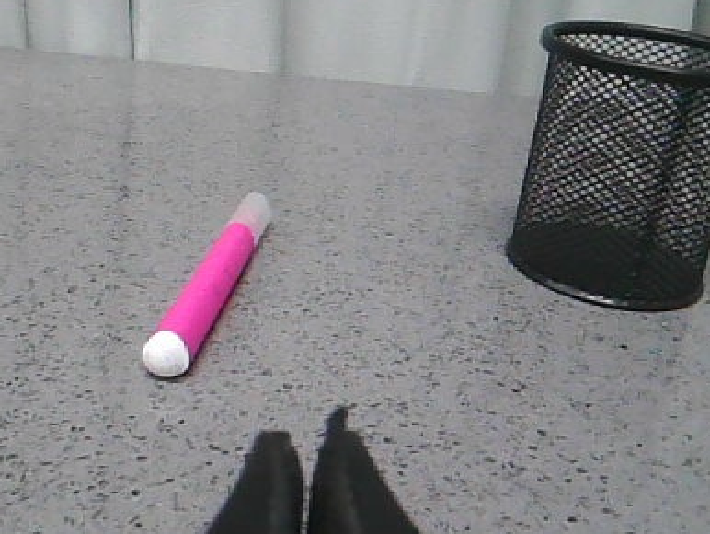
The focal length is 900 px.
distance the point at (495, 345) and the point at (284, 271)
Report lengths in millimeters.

Roughly 89 millimeters

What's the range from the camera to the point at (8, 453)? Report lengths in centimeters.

Roughly 24.3 centimeters

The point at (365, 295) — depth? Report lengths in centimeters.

Roughly 35.3 centimeters

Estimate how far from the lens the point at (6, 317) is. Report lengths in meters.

Roughly 0.305 meters

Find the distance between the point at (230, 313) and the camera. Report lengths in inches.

Roughly 12.8 inches

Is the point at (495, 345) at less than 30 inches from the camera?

Yes

